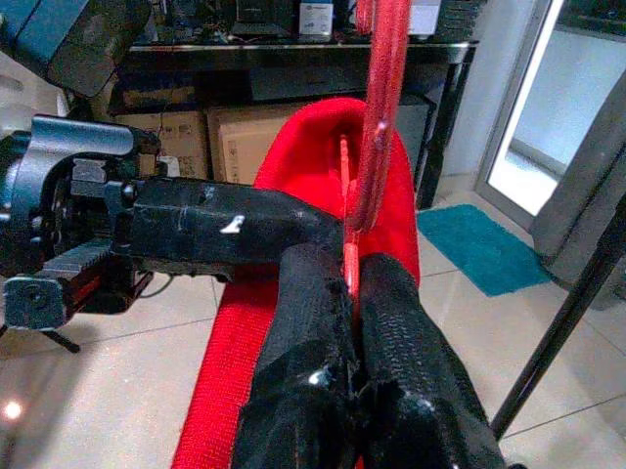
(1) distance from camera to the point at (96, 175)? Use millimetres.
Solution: About 126 mm.
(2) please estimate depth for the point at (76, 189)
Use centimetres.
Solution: About 12.6 cm.
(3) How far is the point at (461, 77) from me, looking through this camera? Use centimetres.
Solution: About 117.4 cm.
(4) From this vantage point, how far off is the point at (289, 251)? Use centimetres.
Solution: About 8.8 cm.
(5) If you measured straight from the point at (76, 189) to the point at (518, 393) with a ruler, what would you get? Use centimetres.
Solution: About 69.8 cm.
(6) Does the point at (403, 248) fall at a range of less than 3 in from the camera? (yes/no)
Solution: No.
